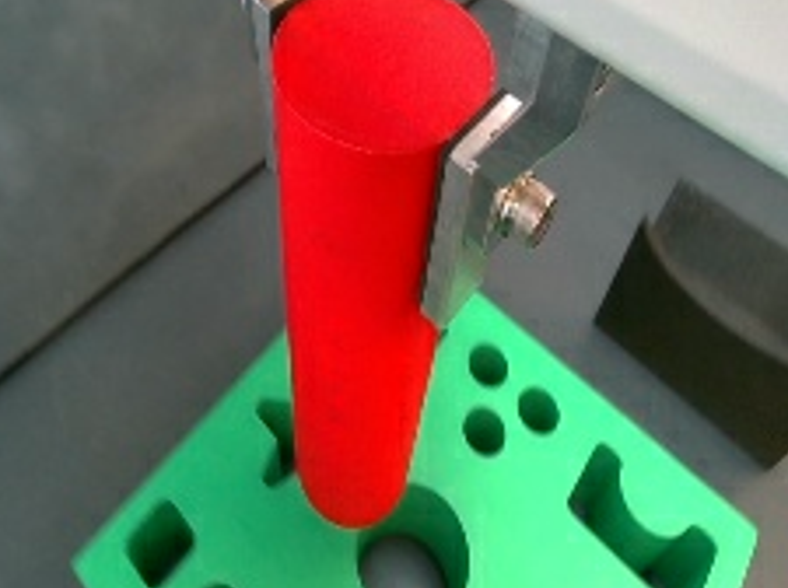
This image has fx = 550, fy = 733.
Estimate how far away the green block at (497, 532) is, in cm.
25.9
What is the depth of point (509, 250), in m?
0.406
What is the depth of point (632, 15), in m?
0.065
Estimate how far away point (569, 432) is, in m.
0.280
